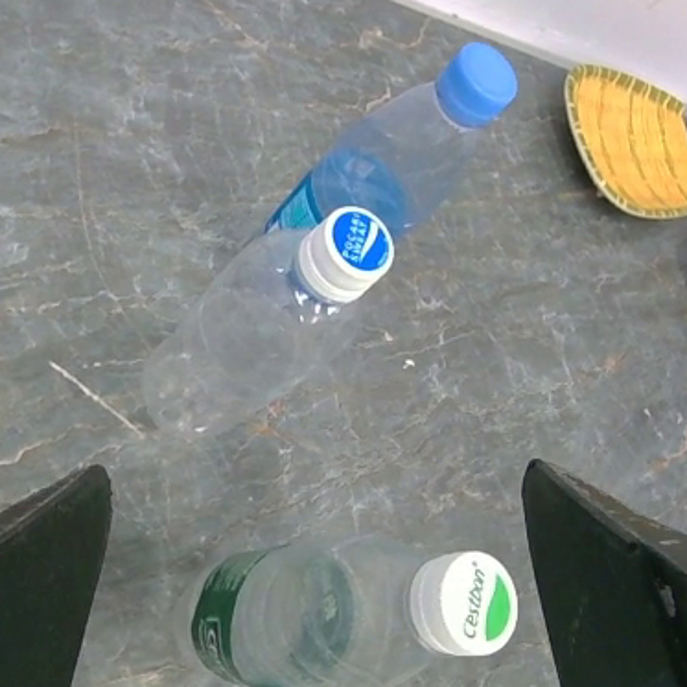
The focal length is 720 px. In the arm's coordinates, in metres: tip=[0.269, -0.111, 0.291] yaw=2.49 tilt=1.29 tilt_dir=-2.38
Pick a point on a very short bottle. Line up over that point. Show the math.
Very short bottle: pixel (352, 616)
Going straight down, the gripper lands at: (65, 592)
Gap right in the image ≈ 0.067 m
Gap up in the image ≈ -0.020 m
Image right, in the arm's axes = (cos(yaw), sin(yaw)) = (cos(2.49), sin(2.49)) = (-0.795, 0.606)
Image up, in the arm's axes = (-sin(yaw), cos(yaw)) = (-0.606, -0.795)
Move = gap right × image right + gap up × image up = 0.067 × (-0.795, 0.606) + (-0.020) × (-0.606, -0.795) = (-0.041, 0.057) m
New position = tip + move = (0.269, -0.111) + (-0.041, 0.057) = (0.228, -0.054) m
Distance to move = √((-0.041)² + 0.057²) = 0.070 m
Lined up before moving (within 0.02 m)? 0.070 ≥ 0.02, so no
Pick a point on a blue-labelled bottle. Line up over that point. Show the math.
Blue-labelled bottle: pixel (396, 163)
Going straight down, the gripper lands at: (65, 592)
Gap right in the image ≈ 0.101 m
Gap up in the image ≈ 0.192 m
Image right, in the arm's axes = (cos(yaw), sin(yaw)) = (cos(2.49), sin(2.49)) = (-0.795, 0.606)
Image up, in the arm's axes = (-sin(yaw), cos(yaw)) = (-0.606, -0.795)
Move = gap right × image right + gap up × image up = 0.101 × (-0.795, 0.606) + 0.192 × (-0.606, -0.795) = (-0.197, -0.091) m
New position = tip + move = (0.269, -0.111) + (-0.197, -0.091) = (0.072, -0.202) m
Distance to move = √((-0.197)² + (-0.091)²) = 0.217 m
Lined up before moving (within 0.02 m)? 0.217 ≥ 0.02, so no
